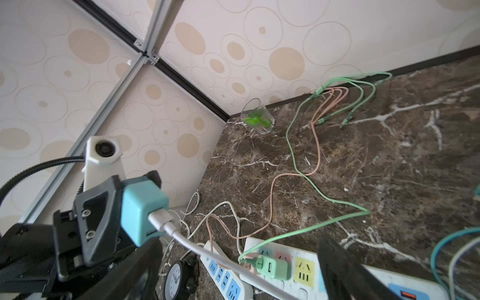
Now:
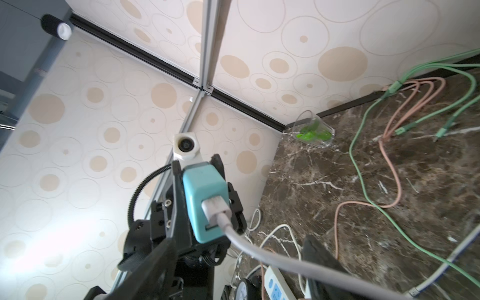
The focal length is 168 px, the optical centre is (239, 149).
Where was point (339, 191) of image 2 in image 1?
[275, 167]
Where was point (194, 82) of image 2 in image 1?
[136, 44]
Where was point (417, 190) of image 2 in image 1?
[329, 161]
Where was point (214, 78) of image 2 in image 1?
[163, 46]
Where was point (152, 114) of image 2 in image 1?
[68, 65]
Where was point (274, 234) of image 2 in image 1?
[213, 213]
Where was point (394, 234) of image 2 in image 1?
[313, 192]
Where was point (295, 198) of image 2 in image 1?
[236, 177]
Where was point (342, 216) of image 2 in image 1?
[276, 186]
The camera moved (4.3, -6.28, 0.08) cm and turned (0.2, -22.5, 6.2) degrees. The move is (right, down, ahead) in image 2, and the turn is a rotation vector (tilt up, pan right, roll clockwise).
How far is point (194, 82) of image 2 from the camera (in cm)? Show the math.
Same point in image 1: (136, 44)
Lens distortion: small, but non-square pixels can throw off triangulation
Depth by eye ≈ 72.4 cm
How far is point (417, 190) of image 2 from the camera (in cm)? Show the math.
Same point in image 1: (329, 161)
Lens distortion: small
Corrected for the turn = (329, 161) rotated by (-0.2, 22.5, -6.2) degrees = (445, 148)
Shift in y = 148 - 190 = -42 px
Pixels from centre = 148 - 149 = -1 px
Depth = (focal length · move down - pixels from centre · move ahead) / shift = (168 · (-6.28) - (-1) · 0.08) / (-42) = (-1055.04 - (-0.08)) / (-42) = -1054.96 / (-42) = 25.1 cm
